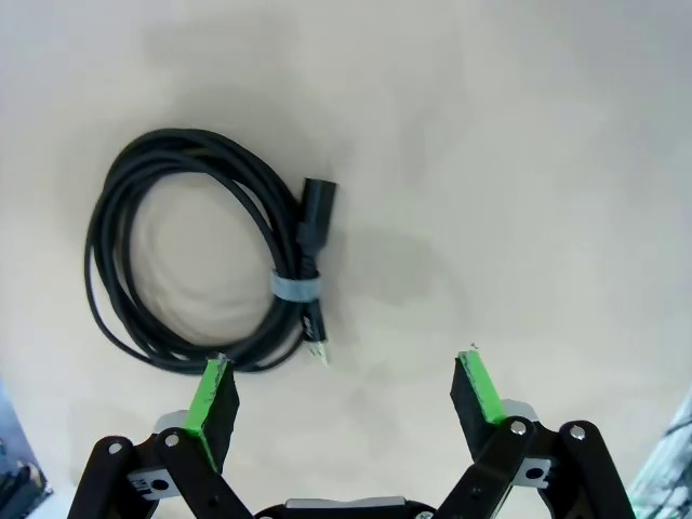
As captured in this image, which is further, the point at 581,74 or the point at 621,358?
the point at 621,358

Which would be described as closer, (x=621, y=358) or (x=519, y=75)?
(x=519, y=75)

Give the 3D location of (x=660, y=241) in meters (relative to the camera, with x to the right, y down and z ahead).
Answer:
(0.180, -0.014, 0.172)

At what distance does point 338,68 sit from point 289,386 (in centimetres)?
17.4

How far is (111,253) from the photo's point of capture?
0.193 m

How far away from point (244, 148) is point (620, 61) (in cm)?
19.7

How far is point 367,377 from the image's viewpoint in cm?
21.4

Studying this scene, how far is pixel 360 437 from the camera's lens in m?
0.229

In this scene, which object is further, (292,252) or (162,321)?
(162,321)

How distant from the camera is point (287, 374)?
218 millimetres

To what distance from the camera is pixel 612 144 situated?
16.1cm

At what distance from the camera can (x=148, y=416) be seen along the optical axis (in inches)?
9.66

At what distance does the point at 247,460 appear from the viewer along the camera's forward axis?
0.247m

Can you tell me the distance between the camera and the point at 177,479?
0.077m

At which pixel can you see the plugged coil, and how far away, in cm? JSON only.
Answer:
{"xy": [275, 231], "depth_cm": 18.0}

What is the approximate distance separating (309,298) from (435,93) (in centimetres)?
11.3

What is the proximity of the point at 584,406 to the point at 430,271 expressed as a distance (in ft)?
0.473

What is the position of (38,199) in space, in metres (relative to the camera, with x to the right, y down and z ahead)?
(-0.202, -0.044, 0.199)
